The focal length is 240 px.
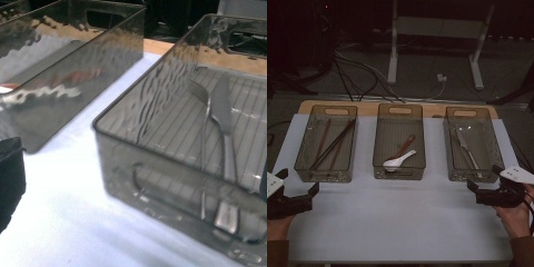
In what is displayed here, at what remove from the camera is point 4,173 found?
0.070m

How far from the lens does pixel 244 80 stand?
33.9 cm

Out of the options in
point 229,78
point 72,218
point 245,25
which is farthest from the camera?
point 229,78

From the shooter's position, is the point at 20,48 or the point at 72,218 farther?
the point at 20,48

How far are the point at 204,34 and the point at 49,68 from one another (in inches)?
8.70

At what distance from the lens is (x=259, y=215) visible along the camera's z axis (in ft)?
0.424

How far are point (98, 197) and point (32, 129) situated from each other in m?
0.093

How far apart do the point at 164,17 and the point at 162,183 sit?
1.857m

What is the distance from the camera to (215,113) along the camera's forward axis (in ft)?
0.945

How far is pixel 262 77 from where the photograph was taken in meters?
0.338

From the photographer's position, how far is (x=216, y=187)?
0.436ft

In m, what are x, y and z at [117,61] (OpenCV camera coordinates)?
(-0.023, -0.098, 0.329)

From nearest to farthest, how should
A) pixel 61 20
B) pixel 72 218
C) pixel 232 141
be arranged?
pixel 72 218
pixel 232 141
pixel 61 20

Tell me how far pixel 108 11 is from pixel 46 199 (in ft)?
1.009

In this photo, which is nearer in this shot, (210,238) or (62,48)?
(210,238)

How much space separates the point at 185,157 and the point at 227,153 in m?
0.042

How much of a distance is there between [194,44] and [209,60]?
55mm

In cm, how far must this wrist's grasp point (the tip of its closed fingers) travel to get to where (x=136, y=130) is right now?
12.1

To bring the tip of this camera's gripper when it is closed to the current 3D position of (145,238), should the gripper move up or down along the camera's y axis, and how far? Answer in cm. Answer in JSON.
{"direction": "down", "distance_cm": 7.1}

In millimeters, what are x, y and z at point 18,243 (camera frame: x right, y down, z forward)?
(-88, 84, 178)

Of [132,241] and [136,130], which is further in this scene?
[136,130]

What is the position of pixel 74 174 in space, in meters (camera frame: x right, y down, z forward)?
(-0.057, 0.039, 0.226)

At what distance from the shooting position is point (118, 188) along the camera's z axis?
0.190m

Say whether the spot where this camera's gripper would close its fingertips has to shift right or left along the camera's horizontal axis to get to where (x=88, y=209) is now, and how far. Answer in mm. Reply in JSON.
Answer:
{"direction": "left", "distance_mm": 39}

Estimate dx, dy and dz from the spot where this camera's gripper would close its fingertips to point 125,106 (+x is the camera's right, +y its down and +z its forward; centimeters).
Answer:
(-0.8, -3.0, 8.2)

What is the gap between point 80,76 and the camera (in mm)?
267

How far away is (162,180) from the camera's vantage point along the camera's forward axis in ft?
0.501
